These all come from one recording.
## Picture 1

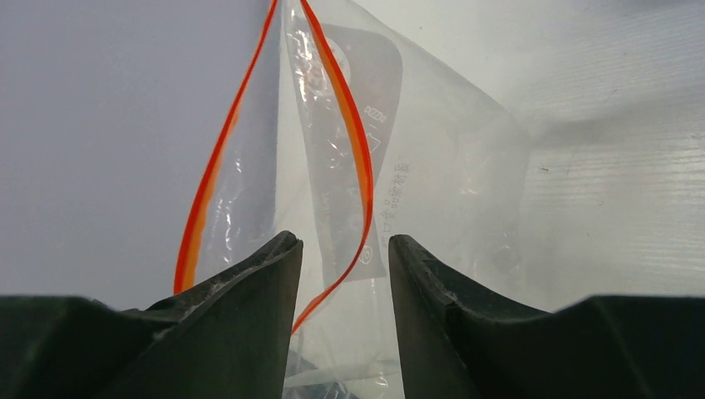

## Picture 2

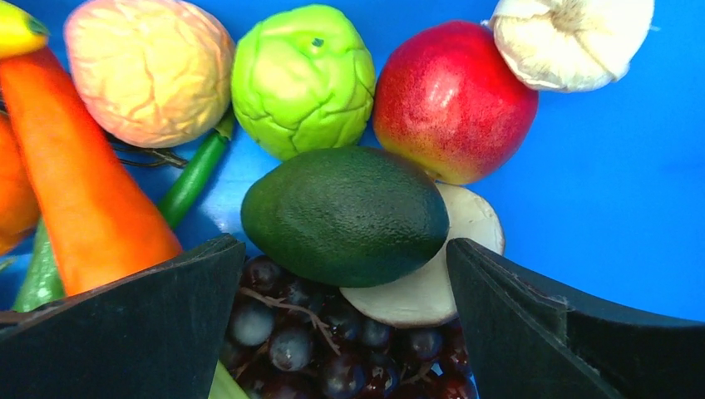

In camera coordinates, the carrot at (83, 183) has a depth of 0.13 meters.
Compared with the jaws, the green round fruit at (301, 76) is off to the left.
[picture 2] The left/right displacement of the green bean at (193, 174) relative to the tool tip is 0.07 meters to the left.
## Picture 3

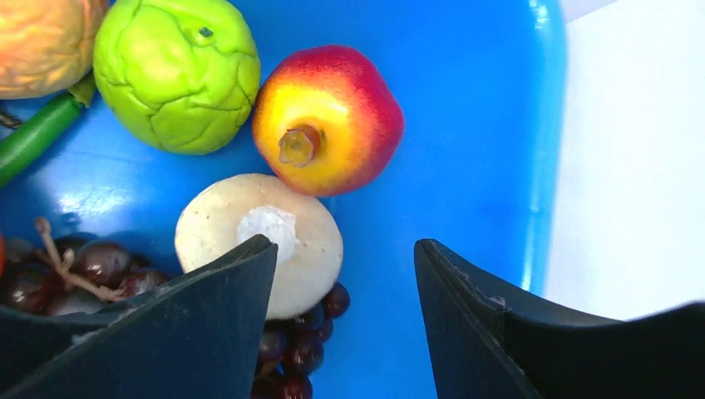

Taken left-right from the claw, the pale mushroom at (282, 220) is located 0.03 meters to the left.
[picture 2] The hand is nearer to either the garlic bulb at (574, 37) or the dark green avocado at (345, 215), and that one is the dark green avocado.
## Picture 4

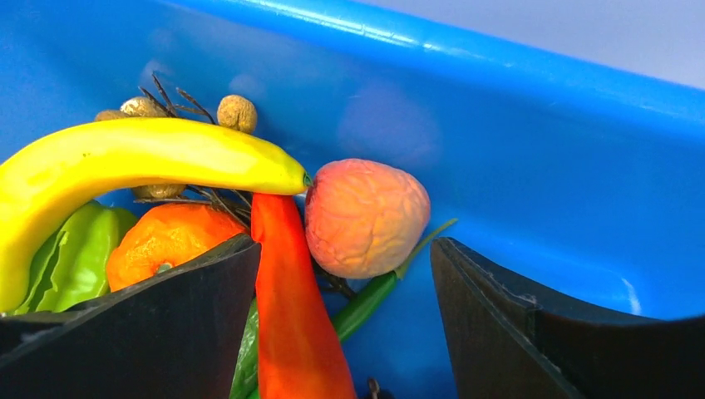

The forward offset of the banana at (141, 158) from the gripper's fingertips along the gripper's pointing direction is 0.03 meters.
